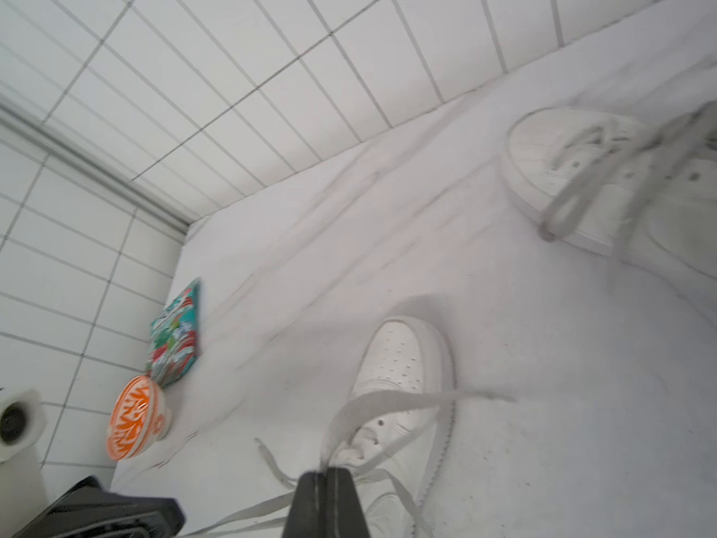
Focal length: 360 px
The camera sees point 644,417 at a depth of 255 mm.
The camera sees point 515,98 at a depth of 426 mm.
The camera sees point 207,80 at a depth of 499 mm.
The camera sees point 352,461 at a depth of 270 mm.
The camera sees point 476,290 at a depth of 356 mm.
The camera sees point 473,525 at a depth of 278 mm.
A string stretched from point 352,461 to point 515,98 would measure 390 mm.
Along the camera's viewing axis, point 336,249 is 488 mm out.
